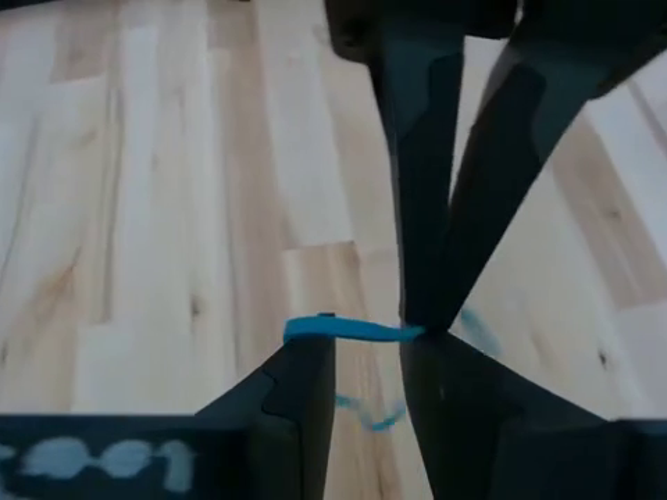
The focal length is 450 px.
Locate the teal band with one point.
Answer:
[400,331]

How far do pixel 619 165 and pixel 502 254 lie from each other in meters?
0.11

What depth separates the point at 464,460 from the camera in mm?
69

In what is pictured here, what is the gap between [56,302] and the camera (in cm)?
28.3

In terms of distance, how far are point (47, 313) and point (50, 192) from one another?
0.10m

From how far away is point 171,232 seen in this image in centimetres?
30.0

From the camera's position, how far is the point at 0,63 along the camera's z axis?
1.288ft

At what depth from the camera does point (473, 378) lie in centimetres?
7.1

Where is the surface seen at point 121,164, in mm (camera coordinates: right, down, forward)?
(-156, -63, 330)

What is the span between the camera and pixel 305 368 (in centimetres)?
7.5

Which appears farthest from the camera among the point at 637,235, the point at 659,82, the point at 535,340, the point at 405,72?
the point at 659,82

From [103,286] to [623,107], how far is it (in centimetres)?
37.7

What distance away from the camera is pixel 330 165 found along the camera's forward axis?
0.32 meters

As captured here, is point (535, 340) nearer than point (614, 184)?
Yes

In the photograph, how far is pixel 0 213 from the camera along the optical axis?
12.52 inches

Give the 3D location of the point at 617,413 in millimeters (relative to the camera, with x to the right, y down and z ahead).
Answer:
(146, 84, 230)

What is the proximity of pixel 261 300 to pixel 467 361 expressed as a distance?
20.7cm

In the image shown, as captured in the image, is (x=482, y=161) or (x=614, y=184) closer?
(x=482, y=161)
